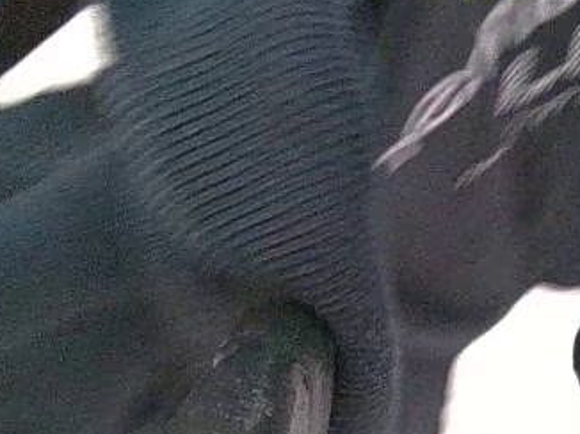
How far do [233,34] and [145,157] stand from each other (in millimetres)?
19

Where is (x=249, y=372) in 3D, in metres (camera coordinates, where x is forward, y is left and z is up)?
(0.072, 0.004, -0.016)

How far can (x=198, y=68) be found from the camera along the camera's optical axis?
9.3 cm

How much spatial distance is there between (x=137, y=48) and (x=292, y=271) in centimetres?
3.5

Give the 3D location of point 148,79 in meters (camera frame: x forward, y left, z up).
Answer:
(0.095, 0.017, 0.017)

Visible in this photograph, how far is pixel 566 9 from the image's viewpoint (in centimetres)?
29.0

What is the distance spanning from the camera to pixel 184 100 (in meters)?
0.09

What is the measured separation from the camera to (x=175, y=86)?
0.306 feet

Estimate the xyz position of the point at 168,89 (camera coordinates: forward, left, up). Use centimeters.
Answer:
(9.4, 1.4, 1.5)

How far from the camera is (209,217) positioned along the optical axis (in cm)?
9.2

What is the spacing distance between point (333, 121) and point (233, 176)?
14 millimetres

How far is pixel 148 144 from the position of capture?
0.09 metres

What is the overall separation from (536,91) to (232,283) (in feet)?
0.87

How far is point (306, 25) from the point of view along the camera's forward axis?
0.09 metres

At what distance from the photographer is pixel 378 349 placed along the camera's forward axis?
9.5cm

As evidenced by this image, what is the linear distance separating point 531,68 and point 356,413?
0.804 ft

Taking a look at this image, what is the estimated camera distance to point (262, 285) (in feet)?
0.30
